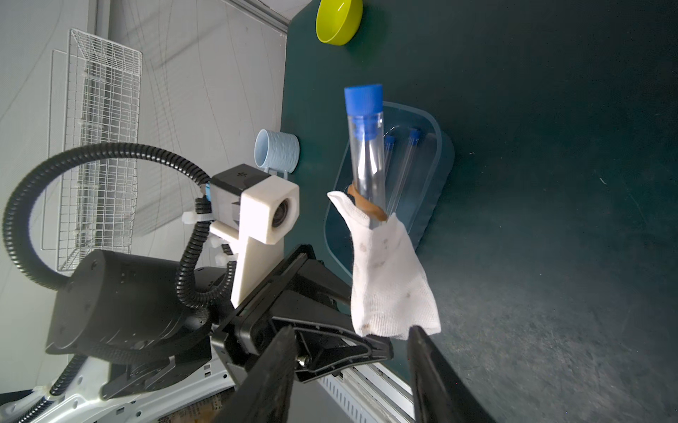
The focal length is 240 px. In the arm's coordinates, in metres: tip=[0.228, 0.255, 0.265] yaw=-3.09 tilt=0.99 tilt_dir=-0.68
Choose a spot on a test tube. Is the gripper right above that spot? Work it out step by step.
Test tube: at (363, 97)
Where the gripper would land: (430, 316)
Offset right in the picture ≈ 0.008 m (measured in the arm's xy plane; from this camera angle, the point appears left of the landing spot)
Offset up in the picture ≈ 0.092 m
Picture right, in the arm's axes = (cos(yaw), sin(yaw)) = (cos(-3.09), sin(-3.09)) = (-0.999, -0.052)
Picture up, in the arm's axes = (-sin(yaw), cos(yaw)) = (0.052, -0.999)
Move = offset right * picture right + offset up * picture up = 0.008 * (-0.999, -0.052) + 0.092 * (0.052, -0.999) = (-0.003, -0.092) m
New position = tip + move = (0.228, 0.255) + (-0.003, -0.092) = (0.225, 0.163) m
Length of the move = sqrt((-0.003)^2 + (-0.092)^2) = 0.092 m
Lined up (within 0.02 m)? 0.092 >= 0.02, so no
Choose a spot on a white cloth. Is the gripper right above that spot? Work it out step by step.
White cloth: at (387, 318)
Where the gripper would land: (430, 316)
Offset right in the picture ≈ -0.011 m
Offset up in the picture ≈ 0.001 m
Picture right, in the arm's axes = (cos(yaw), sin(yaw)) = (cos(-3.09), sin(-3.09)) = (-0.999, -0.052)
Picture up, in the arm's axes = (-sin(yaw), cos(yaw)) = (0.052, -0.999)
Move = offset right * picture right + offset up * picture up = -0.011 * (-0.999, -0.052) + 0.001 * (0.052, -0.999) = (0.011, 0.000) m
New position = tip + move = (0.228, 0.255) + (0.011, 0.000) = (0.239, 0.255) m
Length of the move = sqrt(0.011^2 + 0.000^2) = 0.011 m
Lined up (within 0.02 m)? 0.011 < 0.02, so yes
